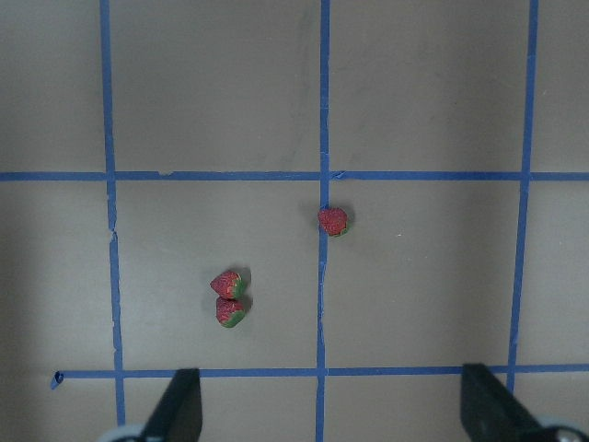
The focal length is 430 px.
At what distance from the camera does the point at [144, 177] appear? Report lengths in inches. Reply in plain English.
From where the picture was taken, the point at [144, 177] is about 19.2 inches away.
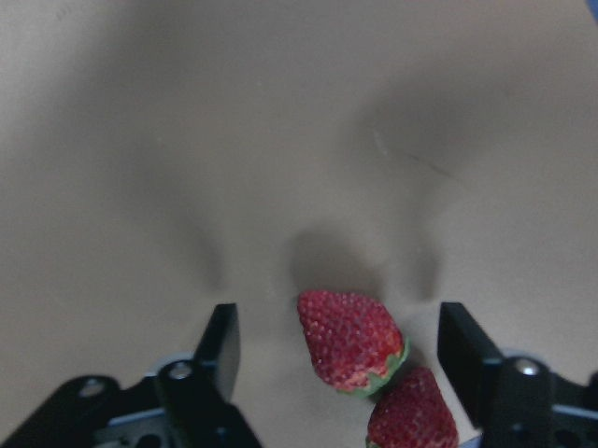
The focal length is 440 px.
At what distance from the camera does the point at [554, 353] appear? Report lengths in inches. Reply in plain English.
From where the picture was taken, the point at [554, 353] is about 6.4 inches away.
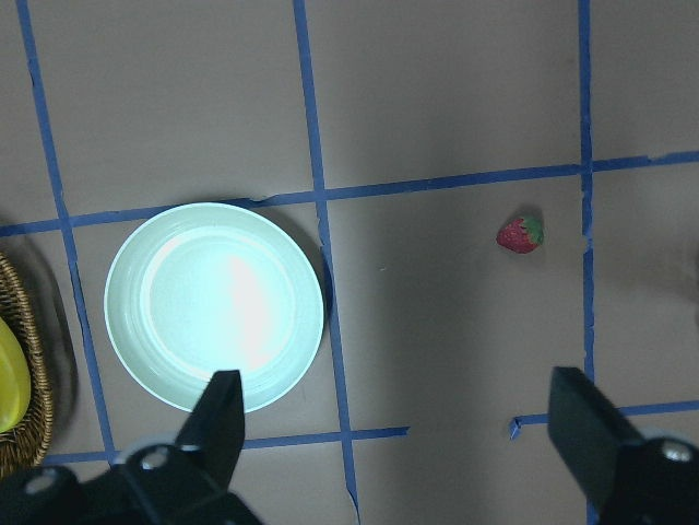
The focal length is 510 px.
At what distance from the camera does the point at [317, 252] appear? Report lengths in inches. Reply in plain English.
From where the picture was taken, the point at [317, 252] is about 18.5 inches away.
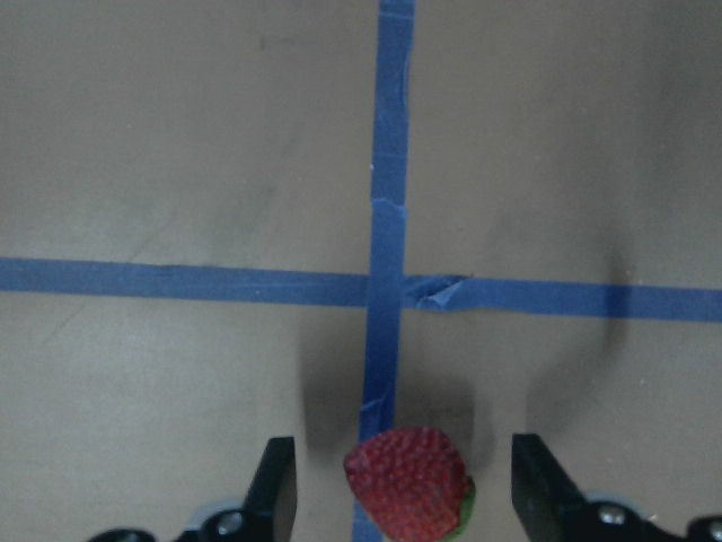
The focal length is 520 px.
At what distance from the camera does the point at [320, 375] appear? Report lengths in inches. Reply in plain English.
From where the picture was taken, the point at [320, 375] is about 6.3 inches away.
